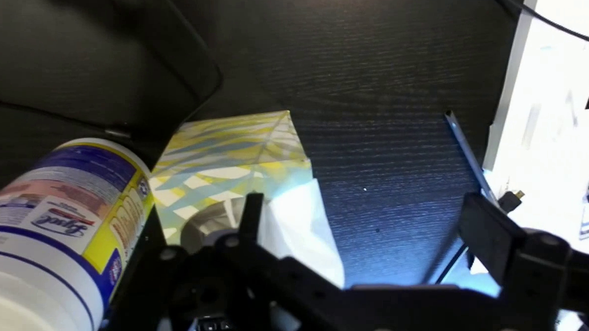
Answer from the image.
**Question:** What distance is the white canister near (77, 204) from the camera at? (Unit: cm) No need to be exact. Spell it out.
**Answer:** twenty-five centimetres

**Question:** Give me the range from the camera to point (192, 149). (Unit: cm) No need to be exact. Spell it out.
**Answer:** twenty-eight centimetres

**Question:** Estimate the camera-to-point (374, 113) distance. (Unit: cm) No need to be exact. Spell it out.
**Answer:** thirty-nine centimetres

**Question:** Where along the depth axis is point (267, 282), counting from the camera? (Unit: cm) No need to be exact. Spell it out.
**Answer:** nine centimetres

